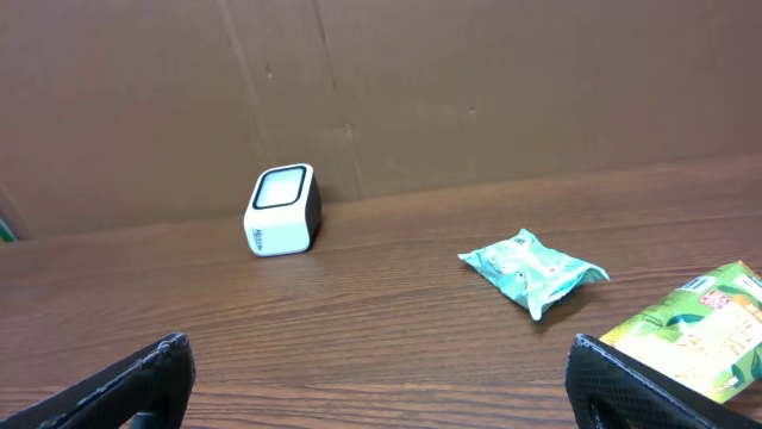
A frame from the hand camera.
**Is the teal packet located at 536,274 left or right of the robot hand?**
Right.

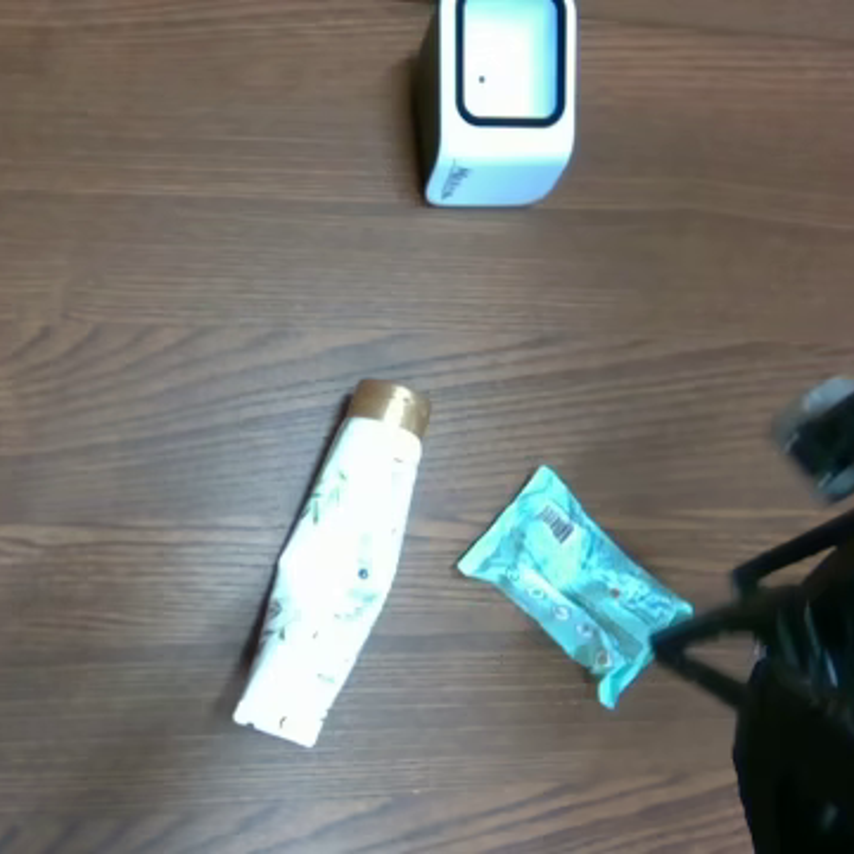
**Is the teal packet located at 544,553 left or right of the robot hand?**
Right.

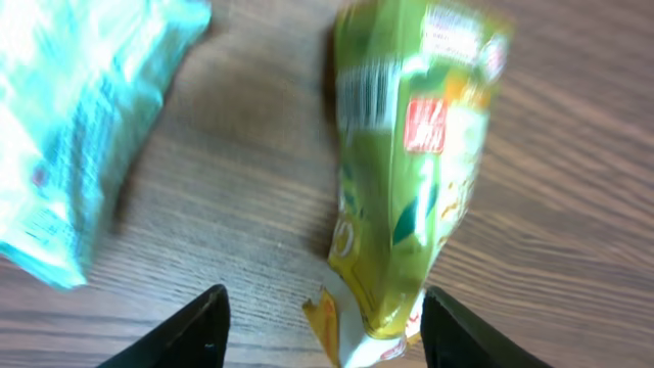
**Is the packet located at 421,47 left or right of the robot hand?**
Right.

